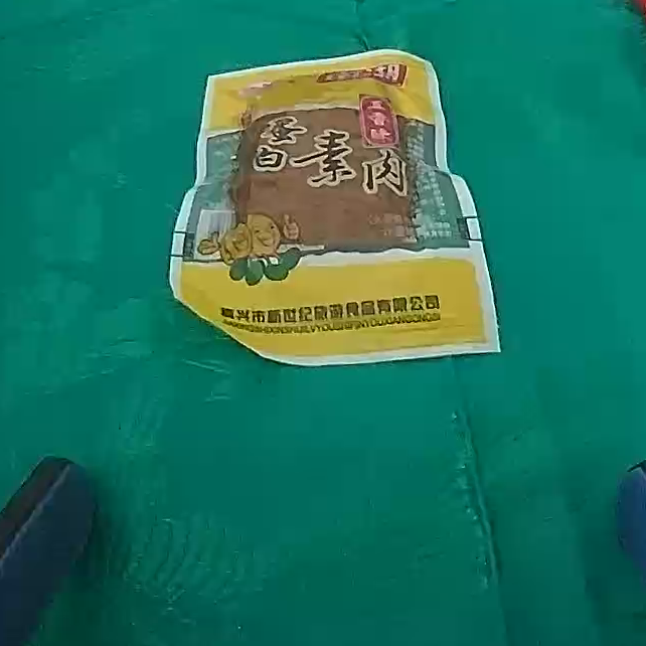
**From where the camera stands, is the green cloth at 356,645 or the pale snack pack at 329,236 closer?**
the green cloth

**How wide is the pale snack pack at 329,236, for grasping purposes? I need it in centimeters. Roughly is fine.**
about 7 centimeters

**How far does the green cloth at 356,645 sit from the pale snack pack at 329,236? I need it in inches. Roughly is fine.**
about 3 inches

